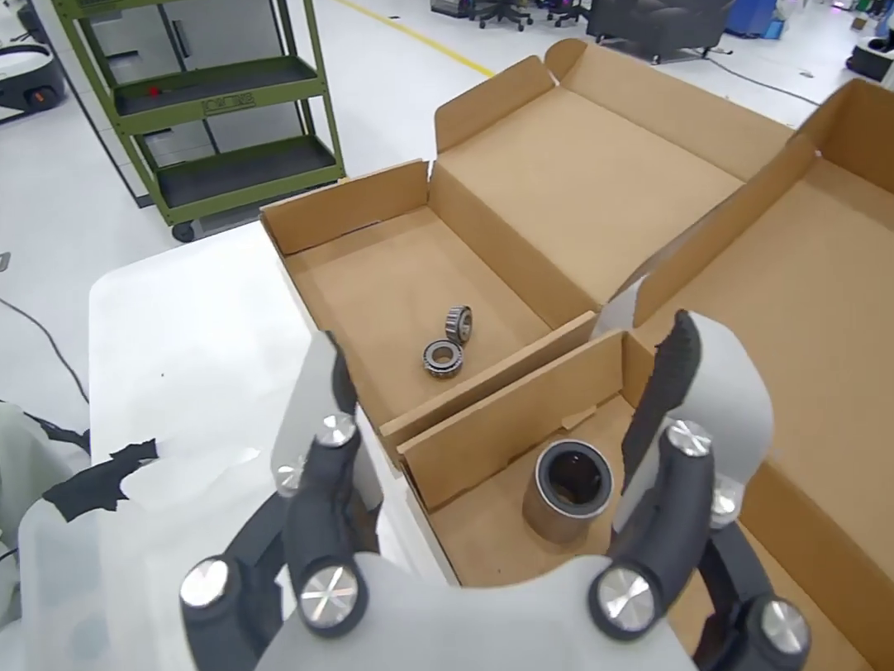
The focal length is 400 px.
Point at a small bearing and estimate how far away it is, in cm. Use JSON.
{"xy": [444, 359], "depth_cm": 38.4}
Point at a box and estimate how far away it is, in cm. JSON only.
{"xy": [514, 229], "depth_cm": 41.3}
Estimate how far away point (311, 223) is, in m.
0.461
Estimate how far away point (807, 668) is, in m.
0.231
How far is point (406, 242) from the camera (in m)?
0.488
